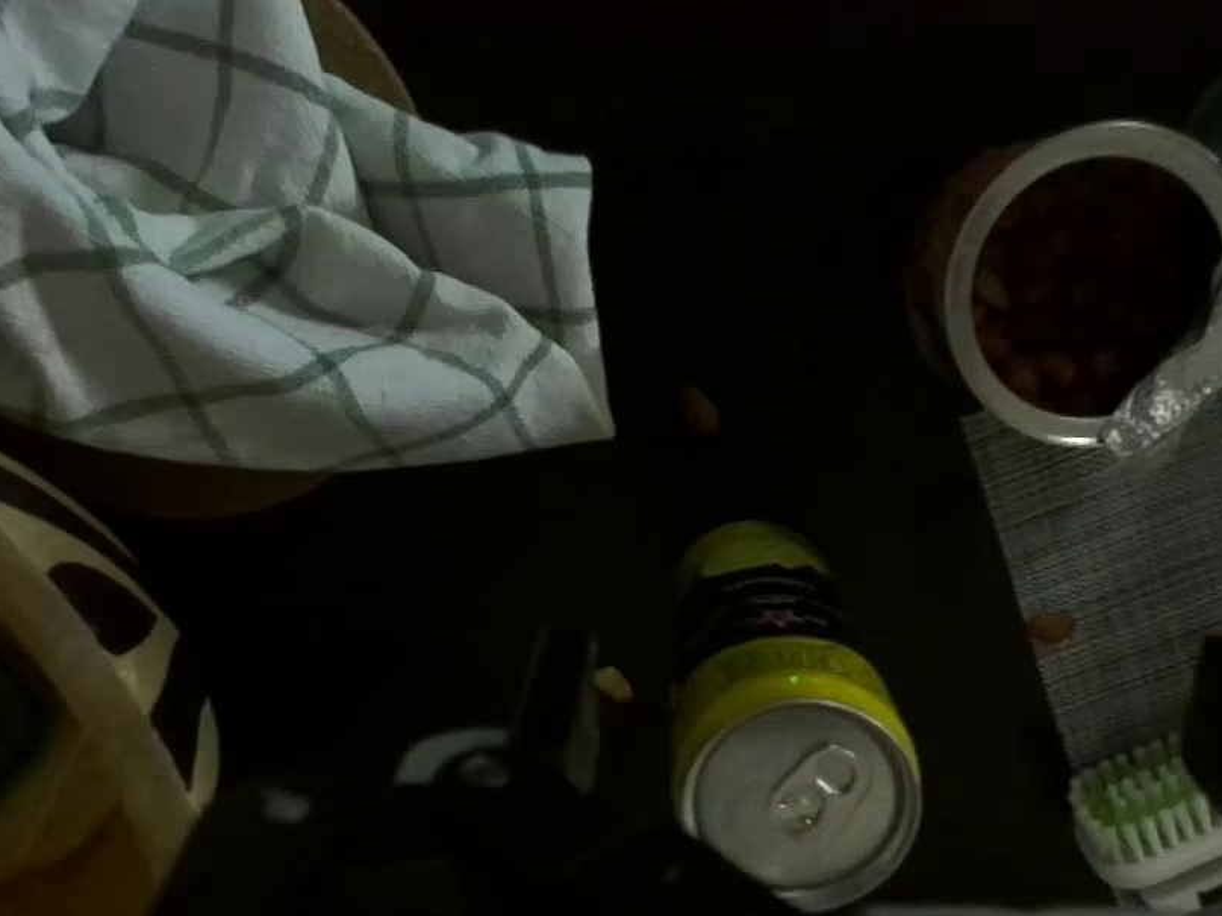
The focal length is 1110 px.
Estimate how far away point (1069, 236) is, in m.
0.33
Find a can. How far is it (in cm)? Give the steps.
Position in the image: (797, 774)
Edges: (674, 716), (900, 716)
Apparent size = 900 - 674 = 226 px
Actual size ≈ 5.3 cm
Depth = focal length · actual size / apparent size = 1110 · 5.3 / 226 = 26.0 cm
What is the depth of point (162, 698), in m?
0.24
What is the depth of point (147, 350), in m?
0.26
